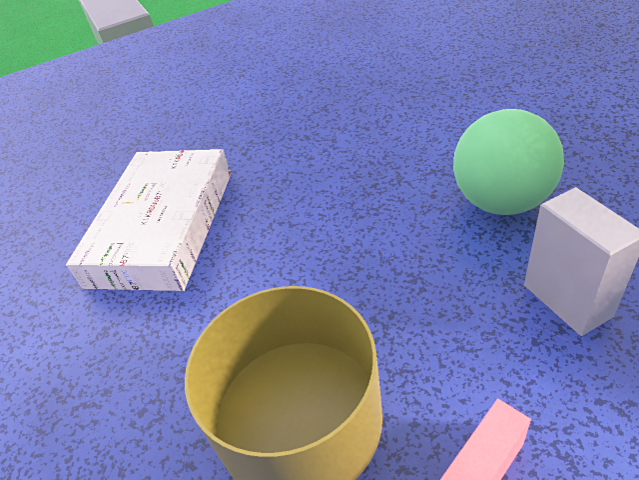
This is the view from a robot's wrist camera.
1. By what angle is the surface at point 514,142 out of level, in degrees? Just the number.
34
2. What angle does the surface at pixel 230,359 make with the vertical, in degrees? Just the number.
0
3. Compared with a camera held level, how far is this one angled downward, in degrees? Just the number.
44
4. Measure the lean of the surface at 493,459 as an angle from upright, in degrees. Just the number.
90
